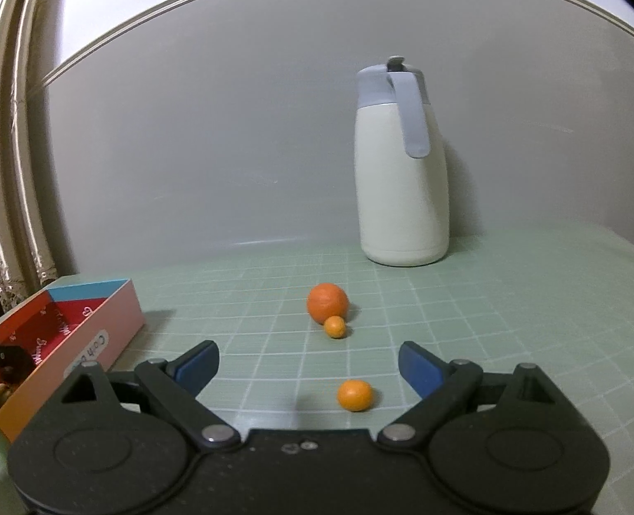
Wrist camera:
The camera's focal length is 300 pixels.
**Along the optical axis, what's the offset from point (121, 351) to point (557, 206)? [mm]**
196 millimeters

**Along the optical axis, what's the offset from point (218, 403) to point (162, 89)? [mm]**
280 millimeters

**Along the optical axis, what's the offset from point (394, 348) to point (210, 295)? [mm]**
146 millimeters

**Depth to point (556, 259), please. [mm]**
355 millimeters

**Find the distance between point (394, 348) and point (557, 206). [mm]**
496 millimeters

**Could you tell me how far apart point (162, 89) and point (121, 351) really are? [mm]**
489 millimeters

